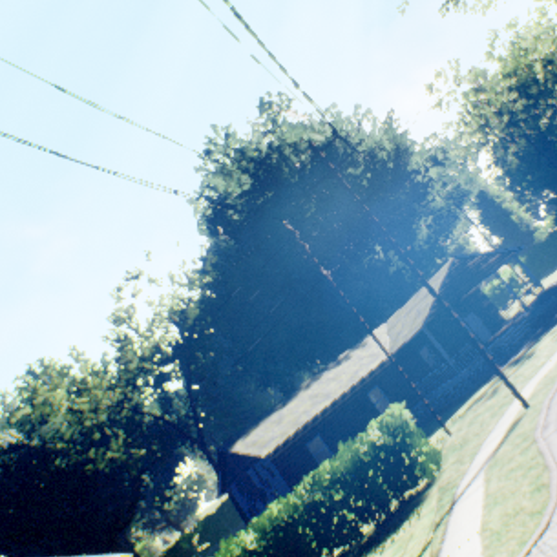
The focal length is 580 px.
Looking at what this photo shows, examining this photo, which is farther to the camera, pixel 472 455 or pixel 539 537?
pixel 472 455

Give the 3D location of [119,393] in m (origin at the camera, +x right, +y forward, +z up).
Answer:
(-12.72, 52.77, -9.20)

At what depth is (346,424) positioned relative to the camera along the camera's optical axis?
35.6 m

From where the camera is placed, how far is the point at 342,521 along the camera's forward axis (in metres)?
20.9

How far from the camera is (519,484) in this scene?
13080 millimetres

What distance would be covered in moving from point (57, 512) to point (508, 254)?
5160cm

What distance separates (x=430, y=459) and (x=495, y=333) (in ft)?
76.4

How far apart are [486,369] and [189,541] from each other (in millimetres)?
64180

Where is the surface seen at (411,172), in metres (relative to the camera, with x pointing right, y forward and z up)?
(15.81, 65.93, 12.54)

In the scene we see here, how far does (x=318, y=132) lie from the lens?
198 feet

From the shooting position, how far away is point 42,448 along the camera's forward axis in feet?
209

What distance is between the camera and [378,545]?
18.5 m

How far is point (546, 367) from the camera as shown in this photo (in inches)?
862

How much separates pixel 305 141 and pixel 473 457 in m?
45.6

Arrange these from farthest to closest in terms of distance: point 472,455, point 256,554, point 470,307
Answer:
point 470,307 → point 256,554 → point 472,455

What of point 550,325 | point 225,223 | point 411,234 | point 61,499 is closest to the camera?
point 550,325

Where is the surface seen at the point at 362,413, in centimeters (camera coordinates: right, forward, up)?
(534, 3620, -800)

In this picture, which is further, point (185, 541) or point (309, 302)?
point (185, 541)

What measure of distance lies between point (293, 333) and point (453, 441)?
28284mm

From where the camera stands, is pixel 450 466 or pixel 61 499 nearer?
pixel 450 466

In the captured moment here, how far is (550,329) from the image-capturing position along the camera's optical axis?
3042 cm

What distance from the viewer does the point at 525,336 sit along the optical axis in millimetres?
35757

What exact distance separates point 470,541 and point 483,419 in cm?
1095
